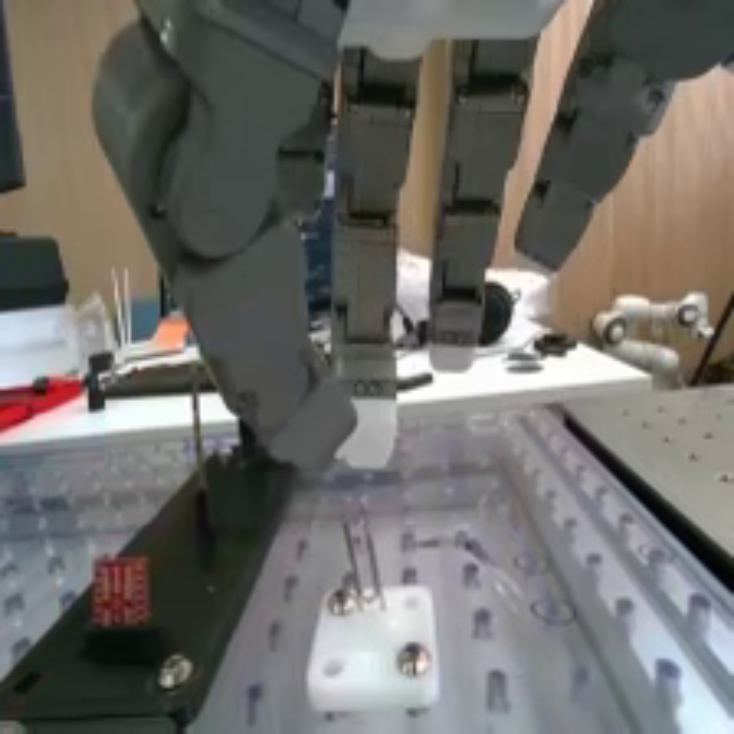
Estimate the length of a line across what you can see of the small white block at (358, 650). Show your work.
True size ≈ 3.9 cm
Edge pixels: (314, 652), (435, 647)
Size in pixels = √((435 − 314)² + (652 − 647)²) = 121 px
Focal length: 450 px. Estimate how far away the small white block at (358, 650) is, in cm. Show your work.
Depth = focal length × true size / size in pixels = 450 × 3.9 / 121 = 14.5 cm
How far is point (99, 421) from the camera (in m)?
0.73
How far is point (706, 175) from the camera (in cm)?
245.7
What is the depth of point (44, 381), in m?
0.88
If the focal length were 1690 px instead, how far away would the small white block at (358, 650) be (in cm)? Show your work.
Depth = focal length × true size / size in pixels = 1690 × 3.9 / 121 = 54.5 cm
